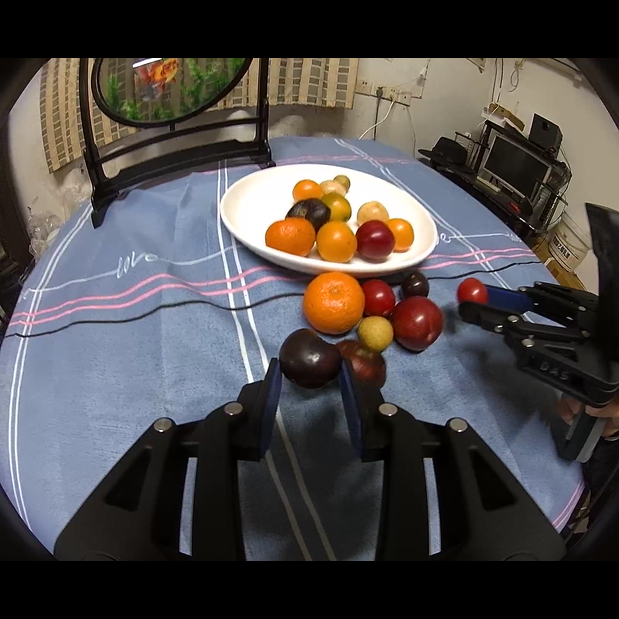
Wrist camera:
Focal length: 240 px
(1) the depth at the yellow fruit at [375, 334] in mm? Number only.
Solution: 163
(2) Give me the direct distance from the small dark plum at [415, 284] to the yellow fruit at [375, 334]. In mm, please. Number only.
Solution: 65
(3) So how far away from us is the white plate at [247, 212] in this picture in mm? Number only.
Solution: 262
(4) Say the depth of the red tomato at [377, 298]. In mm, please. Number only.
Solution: 177
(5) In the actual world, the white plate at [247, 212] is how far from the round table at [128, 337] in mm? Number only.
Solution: 190
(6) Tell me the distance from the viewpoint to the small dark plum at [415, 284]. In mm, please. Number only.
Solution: 191
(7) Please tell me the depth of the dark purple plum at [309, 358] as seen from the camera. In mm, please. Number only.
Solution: 109
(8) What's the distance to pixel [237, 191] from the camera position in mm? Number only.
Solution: 264
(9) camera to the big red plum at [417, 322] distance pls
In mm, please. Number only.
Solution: 154
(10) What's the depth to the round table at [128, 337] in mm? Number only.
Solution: 156
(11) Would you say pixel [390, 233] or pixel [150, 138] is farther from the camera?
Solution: pixel [150, 138]
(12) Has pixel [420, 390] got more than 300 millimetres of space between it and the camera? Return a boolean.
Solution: false
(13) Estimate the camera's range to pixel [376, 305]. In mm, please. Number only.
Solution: 177
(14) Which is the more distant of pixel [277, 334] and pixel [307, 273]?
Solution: pixel [307, 273]
